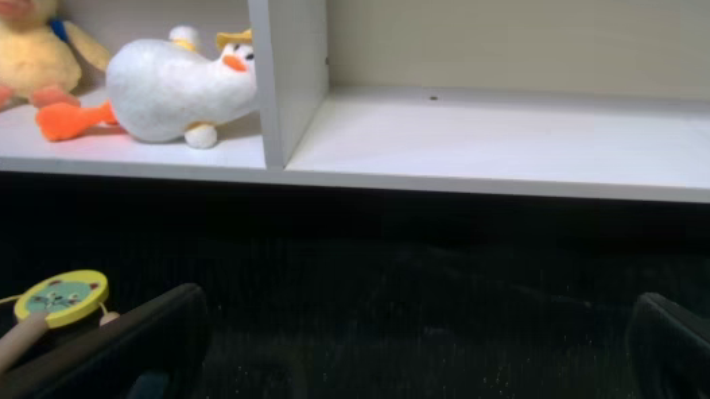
Nearer to the end effector: the divider @ [282, 35] or the drum @ [51, 302]?
The divider

